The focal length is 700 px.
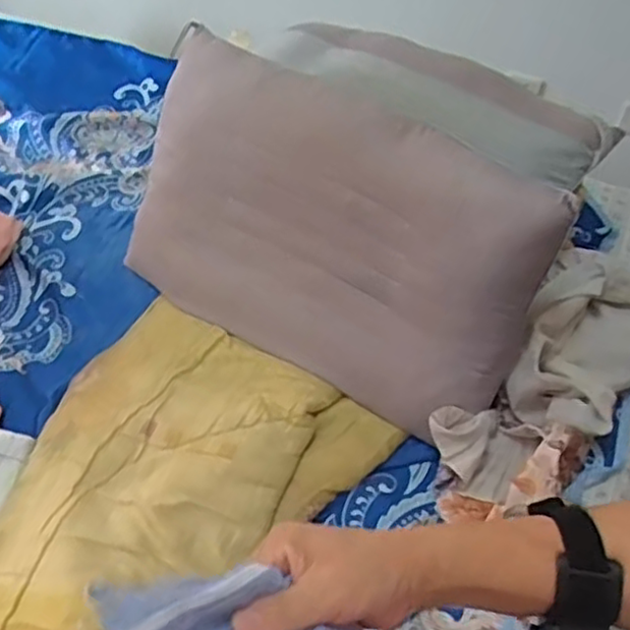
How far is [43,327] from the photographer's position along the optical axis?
1181 mm

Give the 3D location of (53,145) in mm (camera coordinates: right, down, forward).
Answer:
(-541, -351, 1453)

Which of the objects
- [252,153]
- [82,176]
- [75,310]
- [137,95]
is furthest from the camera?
[137,95]

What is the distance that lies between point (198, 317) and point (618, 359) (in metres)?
0.656

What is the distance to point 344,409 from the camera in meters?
1.037

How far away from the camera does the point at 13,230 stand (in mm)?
1250

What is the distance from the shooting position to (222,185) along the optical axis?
111.9cm

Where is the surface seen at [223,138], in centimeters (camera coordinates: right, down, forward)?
(-14.4, -27.7, 110.8)

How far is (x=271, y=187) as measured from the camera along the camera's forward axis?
1076mm

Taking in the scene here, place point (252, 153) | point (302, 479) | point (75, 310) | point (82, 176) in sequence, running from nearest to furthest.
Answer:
point (302, 479) → point (252, 153) → point (75, 310) → point (82, 176)

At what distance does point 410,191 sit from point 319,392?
32.3 cm

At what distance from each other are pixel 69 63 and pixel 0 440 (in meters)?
1.014

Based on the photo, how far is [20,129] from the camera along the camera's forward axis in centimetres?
147.5

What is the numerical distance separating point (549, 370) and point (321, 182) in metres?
0.430

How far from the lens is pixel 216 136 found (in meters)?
1.111

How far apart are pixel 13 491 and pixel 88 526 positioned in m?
0.134

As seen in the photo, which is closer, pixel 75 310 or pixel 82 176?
pixel 75 310

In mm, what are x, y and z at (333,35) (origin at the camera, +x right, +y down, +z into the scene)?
(33, -508, 1282)

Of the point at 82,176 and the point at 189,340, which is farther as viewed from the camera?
the point at 82,176

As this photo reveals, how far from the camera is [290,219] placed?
3.504 feet

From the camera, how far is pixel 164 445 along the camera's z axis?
98.4cm

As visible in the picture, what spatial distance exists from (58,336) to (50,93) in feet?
2.444

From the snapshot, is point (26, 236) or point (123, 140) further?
point (123, 140)
